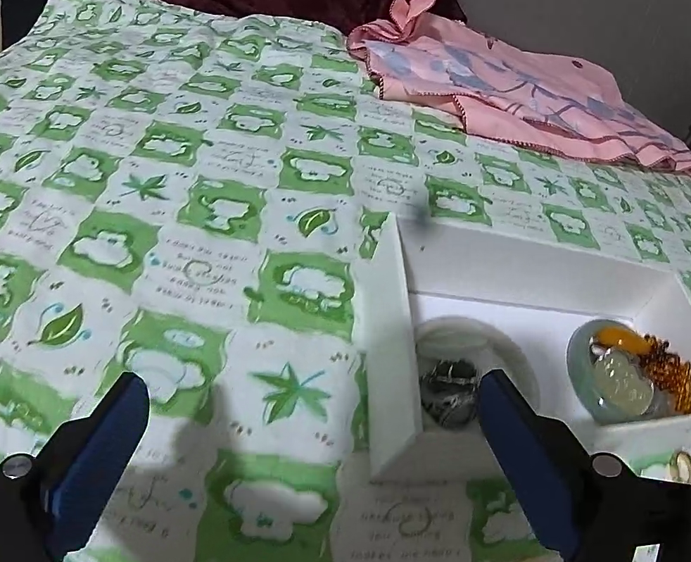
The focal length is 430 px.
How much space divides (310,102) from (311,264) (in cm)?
17.5

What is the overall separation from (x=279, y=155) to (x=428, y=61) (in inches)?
9.59

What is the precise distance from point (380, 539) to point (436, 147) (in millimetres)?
270

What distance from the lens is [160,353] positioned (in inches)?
6.08

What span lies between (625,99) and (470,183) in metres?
0.712

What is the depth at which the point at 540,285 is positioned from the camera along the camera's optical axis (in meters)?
0.207

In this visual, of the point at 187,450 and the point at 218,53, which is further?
the point at 218,53

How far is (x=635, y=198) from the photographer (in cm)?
35.4

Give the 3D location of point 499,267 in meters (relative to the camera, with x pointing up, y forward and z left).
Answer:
(0.006, 0.197, -0.073)

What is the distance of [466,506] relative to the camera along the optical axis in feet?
0.467

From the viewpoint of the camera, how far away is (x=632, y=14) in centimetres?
57.5

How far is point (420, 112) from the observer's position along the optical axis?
1.135 ft

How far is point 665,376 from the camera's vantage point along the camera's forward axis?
184mm

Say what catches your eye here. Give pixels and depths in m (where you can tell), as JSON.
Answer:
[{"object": "pink cloth", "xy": [510, 96]}, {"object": "white jewelry box", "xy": [538, 265], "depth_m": 0.196}]

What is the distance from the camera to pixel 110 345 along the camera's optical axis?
0.492 feet

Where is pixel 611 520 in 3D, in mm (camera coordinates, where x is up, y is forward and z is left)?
(-42, 56, -47)

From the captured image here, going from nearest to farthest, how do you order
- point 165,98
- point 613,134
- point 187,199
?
point 187,199, point 165,98, point 613,134

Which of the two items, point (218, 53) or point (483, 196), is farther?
point (218, 53)
